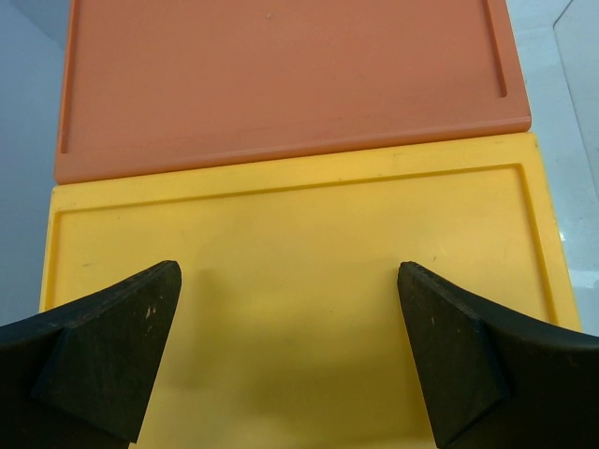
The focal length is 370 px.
Q: Which is closer to the gripper's fingertips, the orange tier @ 281,83 or the yellow tier @ 299,224? Reply in plain English.
A: Closest is the yellow tier.
